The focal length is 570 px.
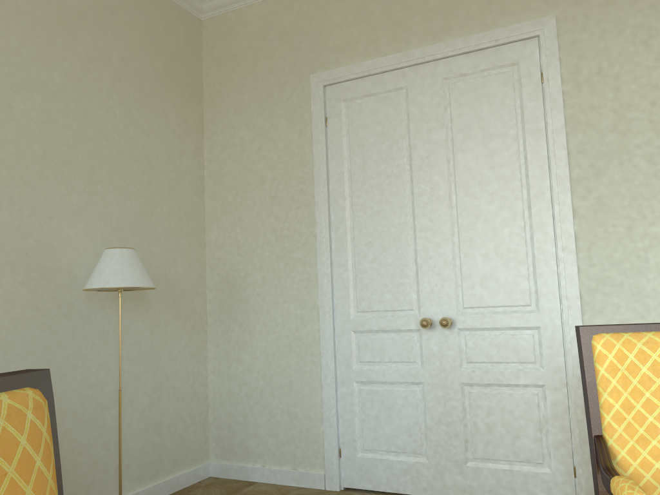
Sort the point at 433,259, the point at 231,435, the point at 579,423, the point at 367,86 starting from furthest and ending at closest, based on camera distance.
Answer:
the point at 231,435, the point at 367,86, the point at 433,259, the point at 579,423

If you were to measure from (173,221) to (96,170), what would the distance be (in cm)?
71

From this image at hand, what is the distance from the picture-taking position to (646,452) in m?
1.64

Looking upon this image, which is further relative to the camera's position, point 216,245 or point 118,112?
point 216,245

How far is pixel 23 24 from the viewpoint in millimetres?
3108

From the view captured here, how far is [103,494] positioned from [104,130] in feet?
7.14

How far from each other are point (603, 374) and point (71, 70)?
10.5ft

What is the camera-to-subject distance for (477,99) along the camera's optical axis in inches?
139

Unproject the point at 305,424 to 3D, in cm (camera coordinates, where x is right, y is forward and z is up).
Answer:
(-17, 386, -119)

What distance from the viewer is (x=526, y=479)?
3.22 meters

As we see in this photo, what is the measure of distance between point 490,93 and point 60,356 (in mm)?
2918

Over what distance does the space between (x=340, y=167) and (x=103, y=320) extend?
1798mm

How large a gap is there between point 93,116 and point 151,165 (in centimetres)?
53

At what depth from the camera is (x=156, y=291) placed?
384cm

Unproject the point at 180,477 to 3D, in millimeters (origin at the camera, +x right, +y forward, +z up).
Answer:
(-1010, 3870, -1560)

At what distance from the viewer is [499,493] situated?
3.28 meters

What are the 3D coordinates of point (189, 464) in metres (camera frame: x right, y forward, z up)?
(-0.98, 3.99, -1.51)

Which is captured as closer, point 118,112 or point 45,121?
point 45,121

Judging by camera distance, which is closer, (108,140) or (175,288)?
(108,140)

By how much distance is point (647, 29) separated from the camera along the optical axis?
312 centimetres

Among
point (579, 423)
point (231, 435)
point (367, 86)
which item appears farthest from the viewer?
point (231, 435)

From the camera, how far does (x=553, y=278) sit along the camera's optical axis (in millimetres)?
3239

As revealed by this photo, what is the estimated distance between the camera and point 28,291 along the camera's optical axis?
3002mm
